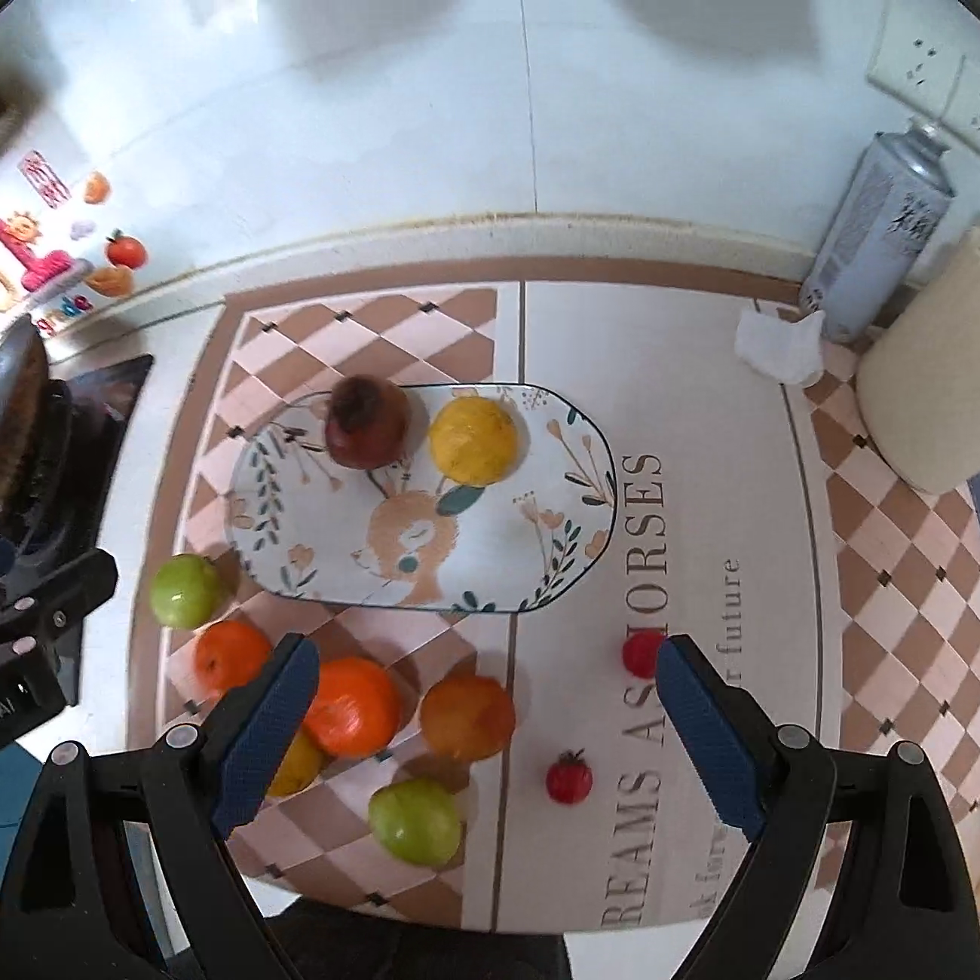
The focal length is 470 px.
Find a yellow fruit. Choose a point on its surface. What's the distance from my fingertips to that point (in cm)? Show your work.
Where the fingertips would meet: at (489, 640), depth ≈ 12.9 cm
Yellow fruit: at (474, 442), depth ≈ 27.7 cm
Ahead = object depth − fingertip depth = 27.7 − 12.9 = 14.8 cm
Right of the fingertips ≈ -0.8 cm
Down from the fingertips ≈ -7.8 cm
Straight-line distance = √(ahead² + right² + down²) = √(14.8² + (-0.8)² + (-7.8)²) = 16.7 cm
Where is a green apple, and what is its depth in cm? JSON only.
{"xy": [184, 591], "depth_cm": 28.1}
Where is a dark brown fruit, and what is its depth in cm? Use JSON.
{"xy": [368, 421], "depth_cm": 27.9}
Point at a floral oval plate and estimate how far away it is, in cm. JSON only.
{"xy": [533, 528], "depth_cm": 30.7}
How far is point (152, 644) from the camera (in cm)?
31.7
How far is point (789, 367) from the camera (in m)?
0.322
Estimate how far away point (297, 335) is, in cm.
39.9
